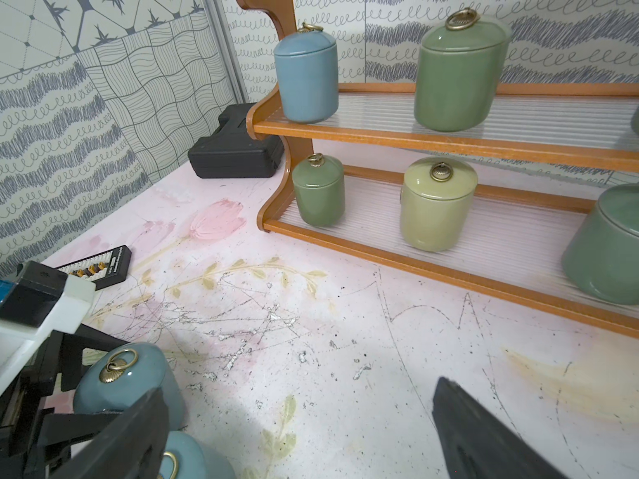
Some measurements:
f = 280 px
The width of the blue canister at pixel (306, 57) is 3 inches.
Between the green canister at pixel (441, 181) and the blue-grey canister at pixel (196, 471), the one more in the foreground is the blue-grey canister.
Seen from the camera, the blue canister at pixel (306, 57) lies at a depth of 12 inches.
